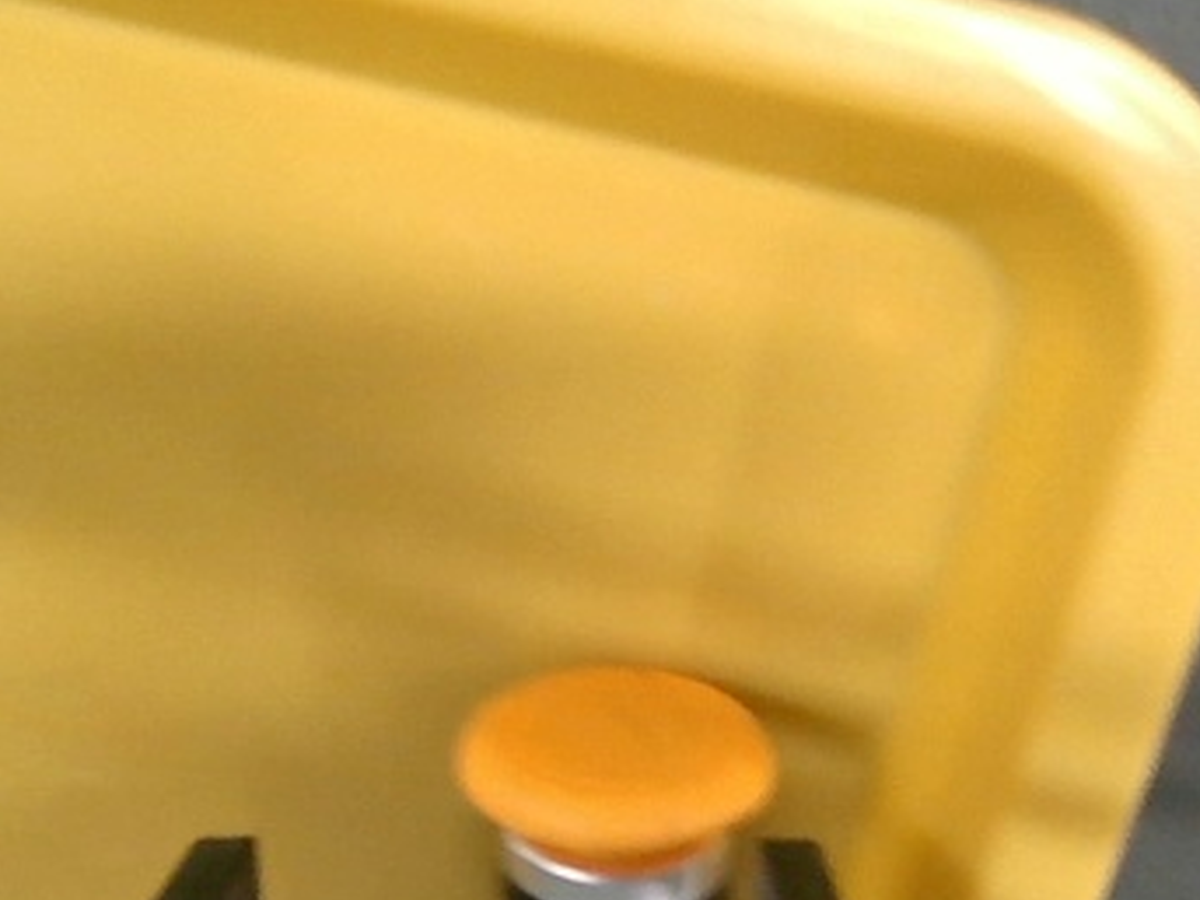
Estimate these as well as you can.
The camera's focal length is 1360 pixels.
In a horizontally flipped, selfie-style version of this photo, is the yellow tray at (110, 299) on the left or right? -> right
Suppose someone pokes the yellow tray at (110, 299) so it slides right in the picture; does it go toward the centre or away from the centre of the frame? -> toward the centre
